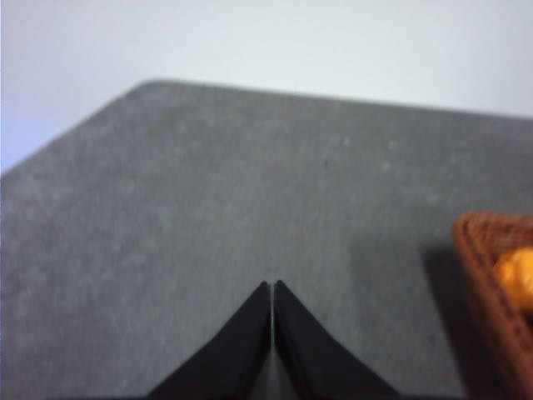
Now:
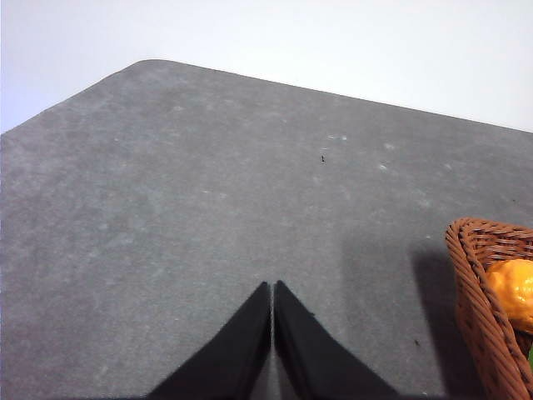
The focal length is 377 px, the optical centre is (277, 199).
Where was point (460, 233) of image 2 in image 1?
[466, 228]
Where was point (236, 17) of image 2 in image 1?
[231, 32]
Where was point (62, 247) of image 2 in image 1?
[78, 269]
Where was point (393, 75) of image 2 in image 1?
[391, 75]
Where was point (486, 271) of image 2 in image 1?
[496, 262]
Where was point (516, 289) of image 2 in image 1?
[526, 279]
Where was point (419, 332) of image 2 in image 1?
[433, 328]
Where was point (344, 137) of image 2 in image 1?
[346, 141]
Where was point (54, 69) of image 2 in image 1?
[60, 99]
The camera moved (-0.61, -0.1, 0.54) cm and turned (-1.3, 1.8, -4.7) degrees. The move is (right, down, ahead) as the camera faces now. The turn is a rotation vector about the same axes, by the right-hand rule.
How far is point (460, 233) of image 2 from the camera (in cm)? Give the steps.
In image 1: (466, 228)
Lens distortion: small
With the camera's turn undone = (466, 228) rotated by (1.3, -1.8, 4.7) degrees = (448, 234)
Shift in x = 448 - 460 = -12 px
Pixels from centre = 448 - 277 = 171 px
Depth = (focal length * move right - pixels from centre * move ahead) / shift = (377 * (-0.61) - 171 * 0.54) / (-12) = (-229.97 - 92.34) / (-12) = -322.31 / (-12) = 26.9 cm
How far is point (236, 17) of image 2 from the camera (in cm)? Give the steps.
In image 1: (231, 32)
Lens distortion: small
With the camera's turn undone = (231, 32) rotated by (1.3, -1.8, 4.7) degrees = (233, 17)
Shift in x = 233 - 236 = -3 px, too small to triangulate
Depth ~ 67.9 cm
